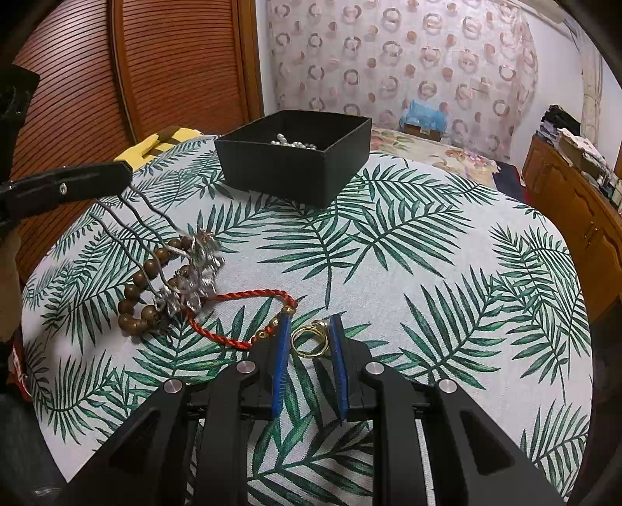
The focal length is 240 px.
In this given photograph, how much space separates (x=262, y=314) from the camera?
144mm

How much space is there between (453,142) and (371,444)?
2140mm

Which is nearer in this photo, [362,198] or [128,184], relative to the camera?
[128,184]

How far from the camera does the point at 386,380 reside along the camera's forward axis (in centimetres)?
7.1

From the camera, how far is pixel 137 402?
102 millimetres

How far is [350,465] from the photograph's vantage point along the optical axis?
0.084 m

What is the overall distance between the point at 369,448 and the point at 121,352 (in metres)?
0.170

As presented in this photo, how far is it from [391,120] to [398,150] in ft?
3.302

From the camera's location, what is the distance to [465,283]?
0.149 metres

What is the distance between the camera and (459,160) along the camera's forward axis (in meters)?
0.935

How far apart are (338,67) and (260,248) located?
6.900 ft

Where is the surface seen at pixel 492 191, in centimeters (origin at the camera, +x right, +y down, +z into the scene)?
(22.7, -8.9, 22.5)

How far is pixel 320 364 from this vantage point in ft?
0.400

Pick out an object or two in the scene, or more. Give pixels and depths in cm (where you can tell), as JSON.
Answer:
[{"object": "round table", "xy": [428, 273], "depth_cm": 15.8}, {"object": "gold ring", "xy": [307, 339]}, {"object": "silver hair comb", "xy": [191, 269], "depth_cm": 14.2}, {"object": "wooden bead bracelet", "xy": [135, 295]}, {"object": "red cord bracelet", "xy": [233, 300]}]

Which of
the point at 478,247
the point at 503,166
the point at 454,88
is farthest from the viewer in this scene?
the point at 454,88

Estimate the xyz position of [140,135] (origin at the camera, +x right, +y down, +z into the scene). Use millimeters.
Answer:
(-663, -500, 667)

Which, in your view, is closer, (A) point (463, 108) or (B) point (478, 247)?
(B) point (478, 247)

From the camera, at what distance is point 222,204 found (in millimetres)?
226
